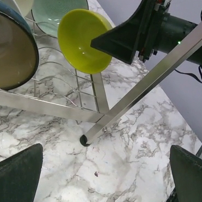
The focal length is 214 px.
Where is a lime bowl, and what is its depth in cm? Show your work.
Position in the image: (82, 39)
Endpoints: (84, 9), (84, 72)
Apparent span = 72 - 9 = 63 px
Physical span ≈ 10.7 cm
Depth = focal length * physical span / apparent span = 214 * 10.7 / 63 = 36.3 cm
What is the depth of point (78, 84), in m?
0.48
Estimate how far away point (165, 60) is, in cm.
27.5
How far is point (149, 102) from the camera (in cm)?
64.2
